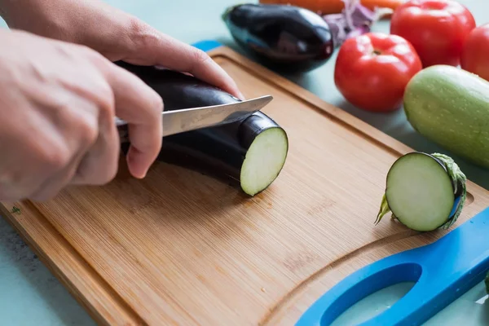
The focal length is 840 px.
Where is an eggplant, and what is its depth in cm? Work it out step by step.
Pixel: (217, 144)
Opposite edges: (116, 63), (275, 177)
Span in the image = sqrt((275 - 116)^2 + (177 - 63)^2) = 196 px
Real span: about 15.2 cm
Depth = focal length * real span / span in the image = 840 * 15.2 / 196 = 65.1 cm
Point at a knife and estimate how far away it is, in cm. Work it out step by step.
Pixel: (202, 116)
Opposite edges: (119, 131), (272, 99)
Span in the image = sqrt((272 - 119)^2 + (131 - 99)^2) = 156 px
Real span: about 10.9 cm
Depth = focal length * real span / span in the image = 840 * 10.9 / 156 = 58.7 cm
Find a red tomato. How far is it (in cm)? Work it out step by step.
Pixel: (376, 70)
Opposite edges: (337, 88), (415, 51)
Span in the image = sqrt((415 - 337)^2 + (88 - 51)^2) = 86 px
Real span: about 7.6 cm
Depth = focal length * real span / span in the image = 840 * 7.6 / 86 = 74.2 cm
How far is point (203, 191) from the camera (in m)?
0.656
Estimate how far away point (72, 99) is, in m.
0.465
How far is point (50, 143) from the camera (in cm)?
46.0
